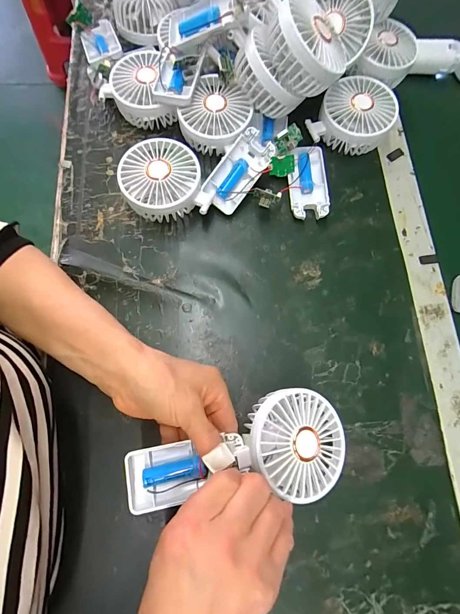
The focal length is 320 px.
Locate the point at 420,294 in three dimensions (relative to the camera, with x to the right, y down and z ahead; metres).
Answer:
(0.214, -0.014, 0.355)

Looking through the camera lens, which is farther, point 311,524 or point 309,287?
point 309,287

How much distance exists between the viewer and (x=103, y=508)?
0.29m

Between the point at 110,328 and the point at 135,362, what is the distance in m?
0.04

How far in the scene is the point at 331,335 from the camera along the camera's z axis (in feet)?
1.11

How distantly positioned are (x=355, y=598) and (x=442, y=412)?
18.8 cm

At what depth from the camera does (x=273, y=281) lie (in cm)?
35.4

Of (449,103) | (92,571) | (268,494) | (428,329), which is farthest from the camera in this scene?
(449,103)

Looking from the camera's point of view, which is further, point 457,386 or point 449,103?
point 449,103

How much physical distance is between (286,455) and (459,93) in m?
0.58

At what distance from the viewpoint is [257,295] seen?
1.147 feet

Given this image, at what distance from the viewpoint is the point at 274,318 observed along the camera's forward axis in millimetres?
343

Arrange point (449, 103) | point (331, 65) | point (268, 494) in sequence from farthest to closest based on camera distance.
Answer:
point (449, 103) → point (331, 65) → point (268, 494)

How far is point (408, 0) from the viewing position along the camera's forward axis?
0.96m

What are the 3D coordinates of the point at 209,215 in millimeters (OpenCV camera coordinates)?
(-24, -107, 369)

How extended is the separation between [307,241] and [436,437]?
0.24 metres

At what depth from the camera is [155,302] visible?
340 millimetres

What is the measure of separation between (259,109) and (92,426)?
0.39 meters

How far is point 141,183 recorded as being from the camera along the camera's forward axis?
1.097 feet

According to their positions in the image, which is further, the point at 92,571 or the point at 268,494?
the point at 92,571

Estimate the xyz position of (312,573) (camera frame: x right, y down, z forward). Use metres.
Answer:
(0.074, 0.238, 0.282)

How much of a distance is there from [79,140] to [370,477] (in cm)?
50.7

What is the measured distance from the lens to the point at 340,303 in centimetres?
35.1
